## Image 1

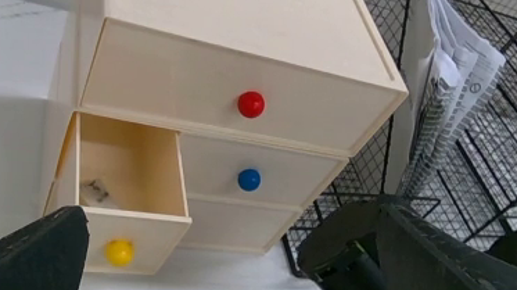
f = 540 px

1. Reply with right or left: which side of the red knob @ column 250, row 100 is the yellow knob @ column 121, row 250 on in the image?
left
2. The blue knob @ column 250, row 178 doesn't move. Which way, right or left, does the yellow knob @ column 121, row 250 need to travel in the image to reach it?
right
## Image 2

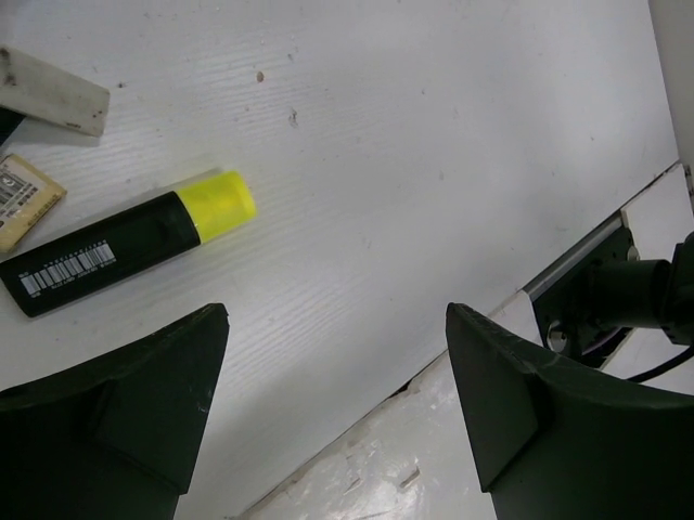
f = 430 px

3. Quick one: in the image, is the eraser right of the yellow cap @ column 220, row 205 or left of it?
left
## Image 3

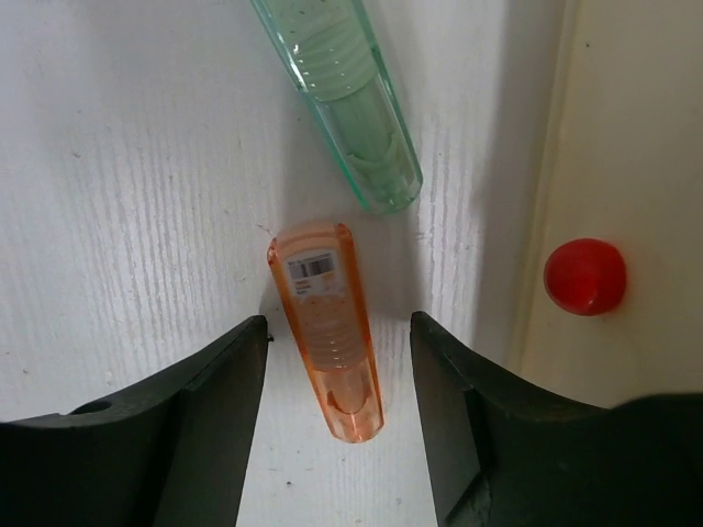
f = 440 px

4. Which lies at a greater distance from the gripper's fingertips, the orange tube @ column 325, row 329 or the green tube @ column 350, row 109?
green tube
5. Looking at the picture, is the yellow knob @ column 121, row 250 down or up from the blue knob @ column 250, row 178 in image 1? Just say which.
down
